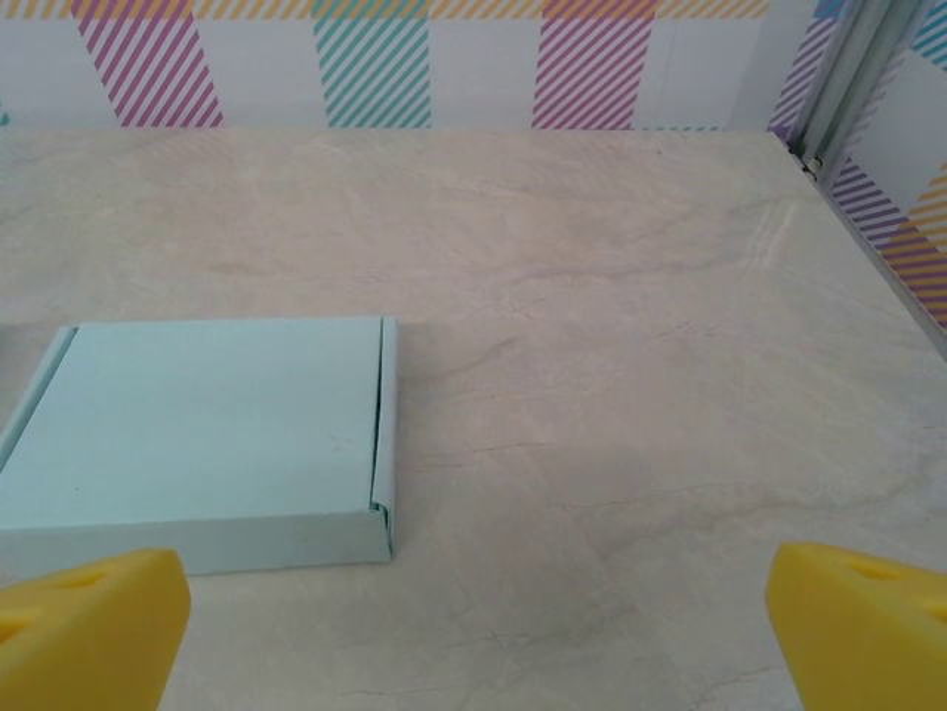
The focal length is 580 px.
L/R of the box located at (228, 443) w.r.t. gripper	Left.
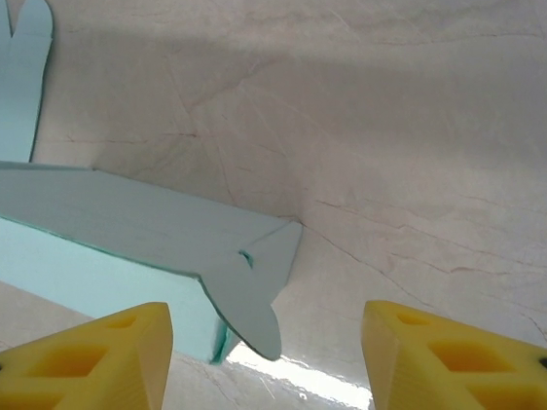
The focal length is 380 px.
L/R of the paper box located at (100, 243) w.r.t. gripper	Left.
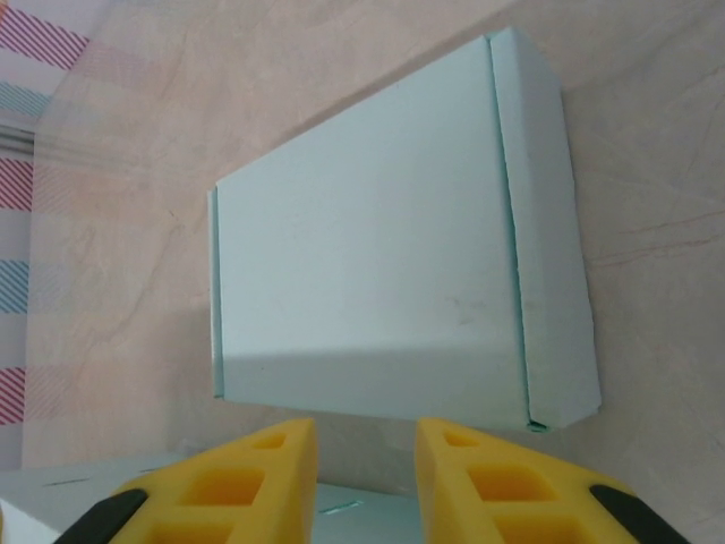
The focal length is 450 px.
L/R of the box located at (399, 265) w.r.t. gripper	Right.
